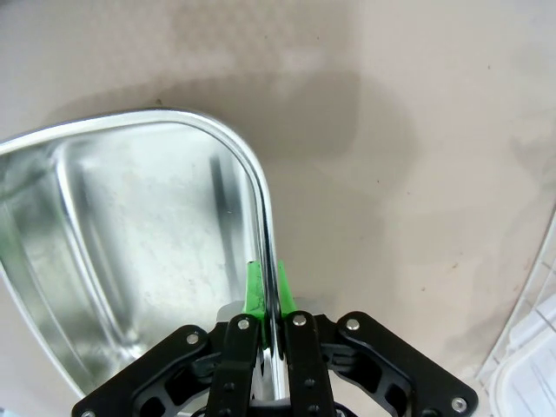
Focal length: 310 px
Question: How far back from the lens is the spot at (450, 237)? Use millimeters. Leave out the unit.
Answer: 175

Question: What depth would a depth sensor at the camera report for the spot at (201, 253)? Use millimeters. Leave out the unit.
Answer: 166

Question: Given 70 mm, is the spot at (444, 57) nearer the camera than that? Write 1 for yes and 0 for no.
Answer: 0

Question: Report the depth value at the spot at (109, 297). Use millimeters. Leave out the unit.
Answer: 176

